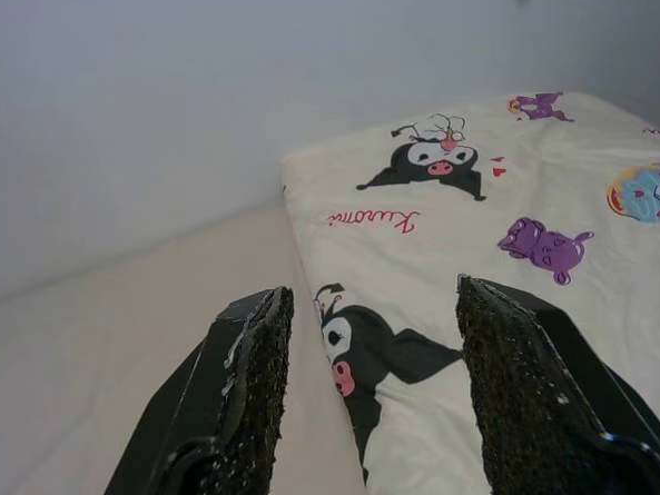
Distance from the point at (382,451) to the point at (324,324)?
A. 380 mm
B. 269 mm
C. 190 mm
C
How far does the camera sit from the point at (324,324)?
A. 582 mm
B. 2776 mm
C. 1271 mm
A
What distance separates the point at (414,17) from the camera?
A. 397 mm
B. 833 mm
B
